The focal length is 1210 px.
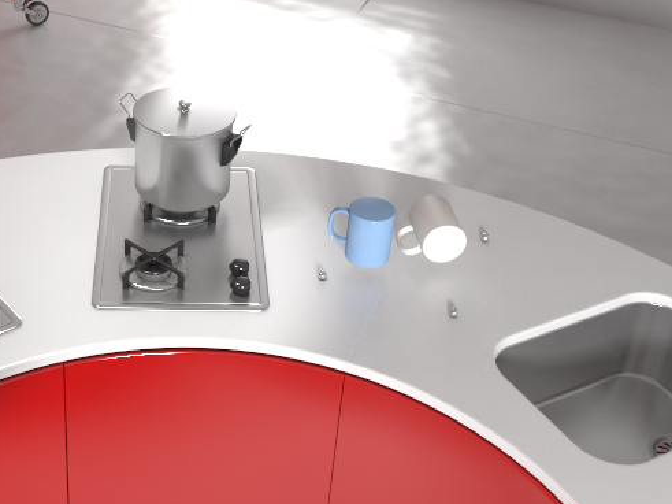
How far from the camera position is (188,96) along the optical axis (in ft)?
7.31

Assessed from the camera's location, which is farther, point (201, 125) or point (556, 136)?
point (556, 136)

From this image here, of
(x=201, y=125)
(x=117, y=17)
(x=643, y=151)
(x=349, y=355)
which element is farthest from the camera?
(x=117, y=17)

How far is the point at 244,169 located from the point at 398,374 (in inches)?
25.1

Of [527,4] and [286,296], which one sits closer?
[286,296]

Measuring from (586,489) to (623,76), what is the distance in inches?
133

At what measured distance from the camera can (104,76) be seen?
14.9 feet

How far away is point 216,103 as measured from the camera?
7.27ft

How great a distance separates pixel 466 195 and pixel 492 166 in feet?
6.09

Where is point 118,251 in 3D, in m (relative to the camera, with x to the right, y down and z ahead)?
(-0.39, 0.00, 2.15)

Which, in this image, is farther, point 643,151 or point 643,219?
point 643,151

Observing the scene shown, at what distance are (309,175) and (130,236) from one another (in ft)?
1.37

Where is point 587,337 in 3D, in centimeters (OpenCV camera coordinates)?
(44, 15, 220)

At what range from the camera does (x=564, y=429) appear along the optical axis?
85.7 inches

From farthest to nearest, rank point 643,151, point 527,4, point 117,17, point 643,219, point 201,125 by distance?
point 527,4
point 117,17
point 643,151
point 643,219
point 201,125

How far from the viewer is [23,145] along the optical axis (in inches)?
161

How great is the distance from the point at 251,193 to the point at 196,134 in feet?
0.84

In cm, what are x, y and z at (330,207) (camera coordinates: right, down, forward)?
(-1, -9, 234)

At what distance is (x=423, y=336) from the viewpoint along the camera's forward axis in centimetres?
205

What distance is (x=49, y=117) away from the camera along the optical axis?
4251 millimetres

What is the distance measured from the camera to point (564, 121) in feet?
15.0

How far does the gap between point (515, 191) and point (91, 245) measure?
7.33 ft

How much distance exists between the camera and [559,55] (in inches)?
198
